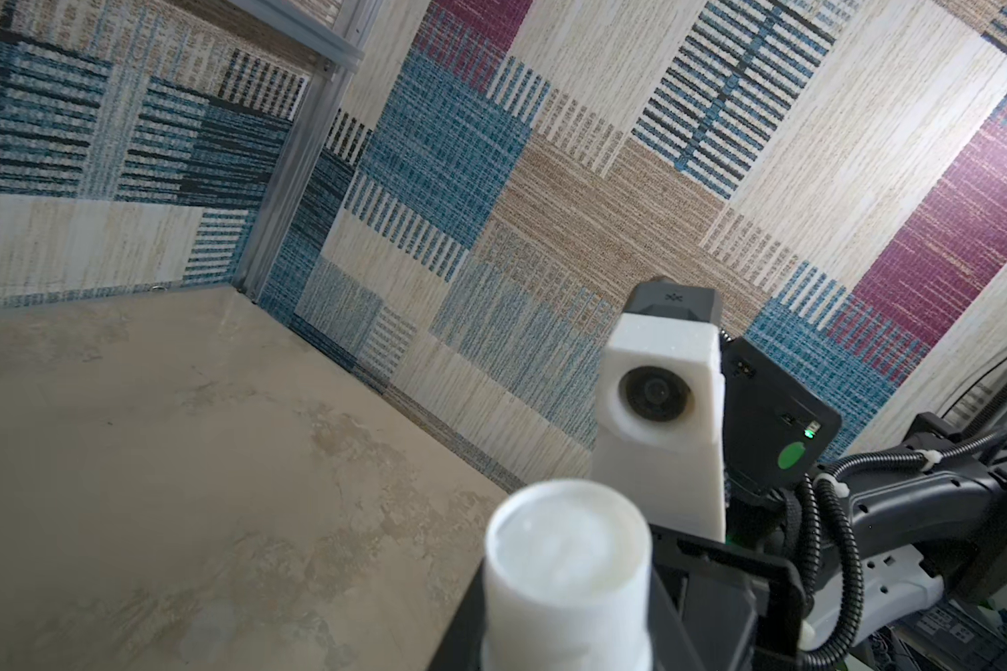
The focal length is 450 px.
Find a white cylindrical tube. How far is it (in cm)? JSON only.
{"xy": [585, 625], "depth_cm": 5.5}
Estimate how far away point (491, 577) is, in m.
0.061
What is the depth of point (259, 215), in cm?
71.1
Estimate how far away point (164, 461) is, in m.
0.421
